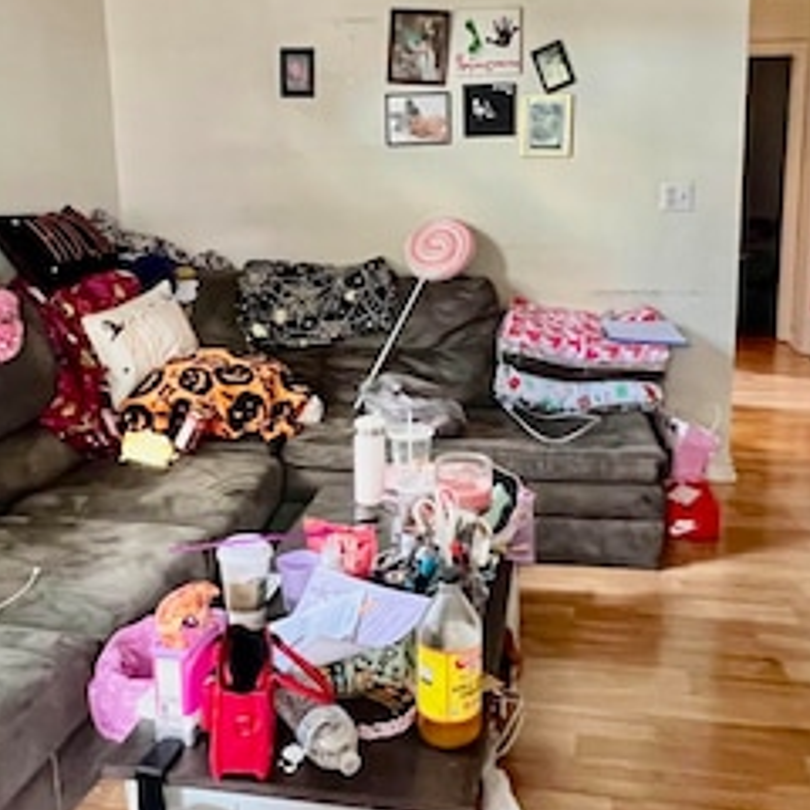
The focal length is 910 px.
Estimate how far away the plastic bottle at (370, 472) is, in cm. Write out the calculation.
Endpoints: (368, 414), (368, 512)
True span ≈ 22.2 cm
Span in the image = 512 - 414 = 98 px
Distance from the camera = focal length · true span / span in the image = 910 · 22.2 / 98 = 206.1 cm
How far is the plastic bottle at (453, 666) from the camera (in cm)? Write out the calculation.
Endpoints: (449, 582), (448, 749)
True span ≈ 23.7 cm
Span in the image = √((449 - 448)² + (749 - 582)²) = 167 px
Distance from the camera = focal length · true span / span in the image = 910 · 23.7 / 167 = 129.1 cm
